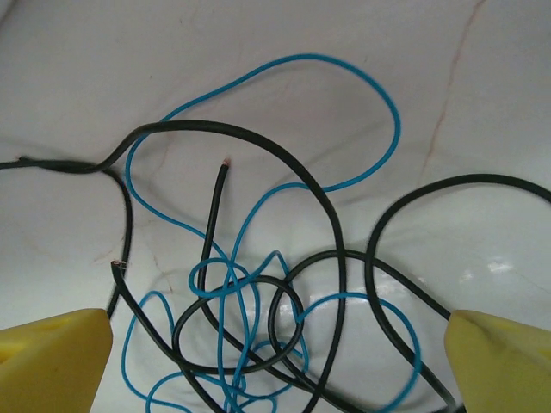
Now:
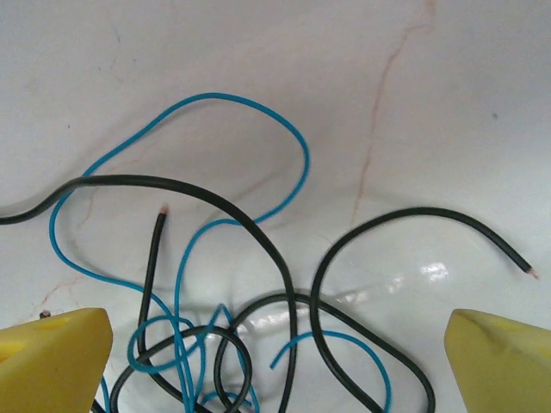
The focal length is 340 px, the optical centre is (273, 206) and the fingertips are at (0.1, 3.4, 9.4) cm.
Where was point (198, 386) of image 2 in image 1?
[252, 334]
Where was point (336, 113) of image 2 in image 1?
[412, 64]
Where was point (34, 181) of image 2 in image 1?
[116, 130]
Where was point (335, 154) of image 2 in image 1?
[407, 108]
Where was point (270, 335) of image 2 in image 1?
[324, 291]
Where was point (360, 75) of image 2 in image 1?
[441, 25]
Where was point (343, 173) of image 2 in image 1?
[413, 129]
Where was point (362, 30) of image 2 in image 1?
out of view
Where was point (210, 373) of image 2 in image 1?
[264, 322]
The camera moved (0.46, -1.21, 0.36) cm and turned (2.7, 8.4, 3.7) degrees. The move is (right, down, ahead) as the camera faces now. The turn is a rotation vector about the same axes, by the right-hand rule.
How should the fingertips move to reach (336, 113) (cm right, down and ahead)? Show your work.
In image 1: (412, 64)
Lens distortion: small
With the camera's turn undone = (412, 64) rotated by (-2.7, -8.4, -3.7) degrees = (347, 82)
Parallax in y = 82 - 113 = -31 px
Pixels from centre = 82 - 206 = -124 px
Depth = (focal length × move down - pixels from centre × move ahead) / parallax = (340 × (-1.21) - (-124) × 0.36) / (-31) = (-411.4 - (-44.64)) / (-31) = -366.76 / (-31) = 11.8 cm
Right of the camera = (x - centre x) × depth / focal length = (336 - 273) × 11.8 / 340 = 2.2 cm
Down from the camera = (y - centre y) × depth / focal length = (113 - 206) × 11.8 / 340 = -3.2 cm
From the fingertips = (right, down, depth) - fingertips = (2.2, -3.2, 11.8) - (0.1, 3.4, 9.4) = (2.1, -6.6, 2.4) cm
Between the fingers? no
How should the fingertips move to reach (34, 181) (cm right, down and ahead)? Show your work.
In image 1: (116, 130)
Lens distortion: small
With the camera's turn undone = (116, 130) rotated by (-2.7, -8.4, -3.7) degrees = (48, 154)
Parallax in y = 154 - 181 = -27 px
Pixels from centre = 154 - 206 = -52 px
Depth = (focal length × move down - pixels from centre × move ahead) / parallax = (340 × (-1.21) - (-52) × 0.36) / (-27) = (-411.4 - (-18.72)) / (-27) = -392.68 / (-27) = 14.5 cm
Right of the camera = (x - centre x) × depth / focal length = (34 - 273) × 14.5 / 340 = -10.2 cm
Down from the camera = (y - centre y) × depth / focal length = (181 - 206) × 14.5 / 340 = -1.1 cm
From the fingertips = (right, down, depth) - fingertips = (-10.2, -1.1, 14.5) - (0.1, 3.4, 9.4) = (-10.3, -4.5, 5.1) cm
Between the fingers? no
